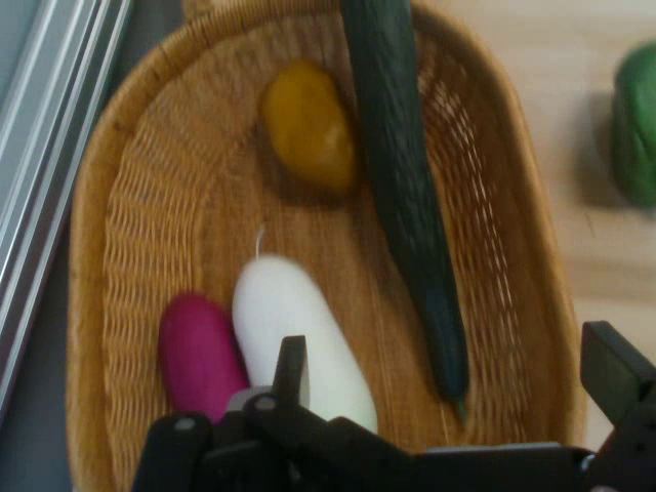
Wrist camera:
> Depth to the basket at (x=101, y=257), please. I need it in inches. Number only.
14.6
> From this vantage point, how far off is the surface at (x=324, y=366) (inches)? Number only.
12.8
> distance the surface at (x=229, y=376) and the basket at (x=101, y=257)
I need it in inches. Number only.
4.2
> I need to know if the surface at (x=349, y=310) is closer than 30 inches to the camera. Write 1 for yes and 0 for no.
1
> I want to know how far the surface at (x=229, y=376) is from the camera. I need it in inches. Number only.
13.5
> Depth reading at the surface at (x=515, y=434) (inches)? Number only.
13.1
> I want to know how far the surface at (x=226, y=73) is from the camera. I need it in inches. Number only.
16.5
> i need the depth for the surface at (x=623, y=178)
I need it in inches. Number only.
14.3
